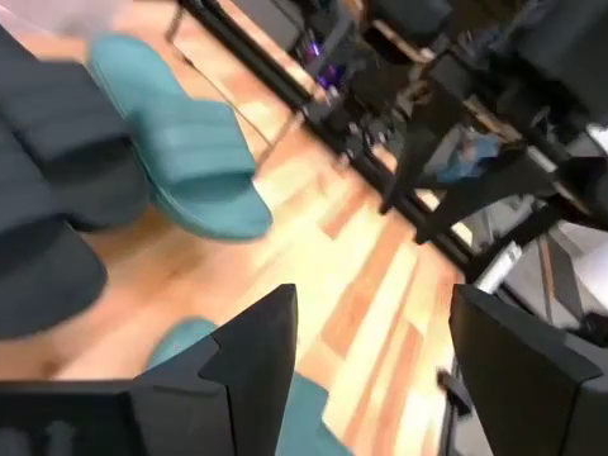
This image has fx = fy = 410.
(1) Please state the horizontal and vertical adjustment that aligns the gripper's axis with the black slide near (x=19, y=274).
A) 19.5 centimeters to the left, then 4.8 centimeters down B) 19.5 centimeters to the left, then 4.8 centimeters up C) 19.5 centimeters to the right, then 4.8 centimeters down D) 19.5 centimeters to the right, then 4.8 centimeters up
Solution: A
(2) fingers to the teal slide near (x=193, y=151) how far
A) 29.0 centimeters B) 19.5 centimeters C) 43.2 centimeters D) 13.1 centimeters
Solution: A
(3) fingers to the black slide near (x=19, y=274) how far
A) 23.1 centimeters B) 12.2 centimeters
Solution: A
